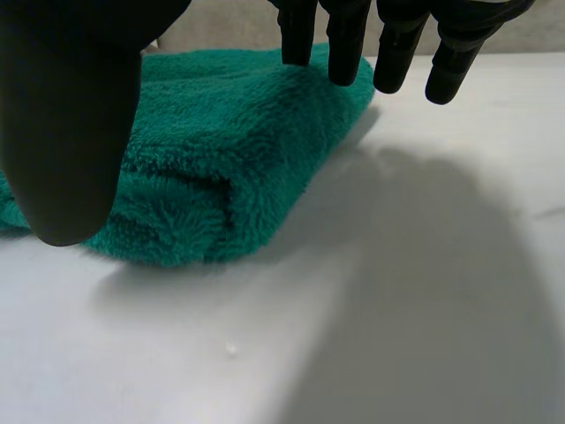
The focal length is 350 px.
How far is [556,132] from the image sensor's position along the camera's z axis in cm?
20.1

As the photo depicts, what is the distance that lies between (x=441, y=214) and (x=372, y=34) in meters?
0.57

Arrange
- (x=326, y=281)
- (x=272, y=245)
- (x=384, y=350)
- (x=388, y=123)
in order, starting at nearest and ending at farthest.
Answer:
(x=384, y=350) → (x=326, y=281) → (x=272, y=245) → (x=388, y=123)

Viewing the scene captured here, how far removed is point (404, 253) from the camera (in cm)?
12.0

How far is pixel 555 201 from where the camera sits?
13.8 centimetres

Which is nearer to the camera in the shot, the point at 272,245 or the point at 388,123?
the point at 272,245

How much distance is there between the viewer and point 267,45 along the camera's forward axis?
72.6 centimetres

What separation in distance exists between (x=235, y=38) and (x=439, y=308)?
0.79 meters

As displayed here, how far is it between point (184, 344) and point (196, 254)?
0.04 metres

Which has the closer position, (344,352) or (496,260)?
(344,352)

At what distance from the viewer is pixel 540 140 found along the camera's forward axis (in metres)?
0.19

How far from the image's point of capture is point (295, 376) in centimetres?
8.7

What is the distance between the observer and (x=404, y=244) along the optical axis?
0.405 feet

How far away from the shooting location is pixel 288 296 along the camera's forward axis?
110 mm

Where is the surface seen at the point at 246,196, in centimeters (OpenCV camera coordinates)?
(-1.2, -0.4, 12.4)

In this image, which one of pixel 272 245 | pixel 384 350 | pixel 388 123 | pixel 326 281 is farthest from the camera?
pixel 388 123

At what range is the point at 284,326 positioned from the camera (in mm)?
100

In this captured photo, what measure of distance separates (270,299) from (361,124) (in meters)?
0.17

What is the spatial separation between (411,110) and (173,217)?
21.4cm

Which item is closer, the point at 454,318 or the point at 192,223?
the point at 454,318

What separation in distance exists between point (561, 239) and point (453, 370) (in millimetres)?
70

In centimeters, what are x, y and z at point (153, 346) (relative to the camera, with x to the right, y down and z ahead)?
(-3.6, 4.0, 10.0)

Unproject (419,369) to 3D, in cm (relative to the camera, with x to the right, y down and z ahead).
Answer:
(3.4, 3.9, 8.3)
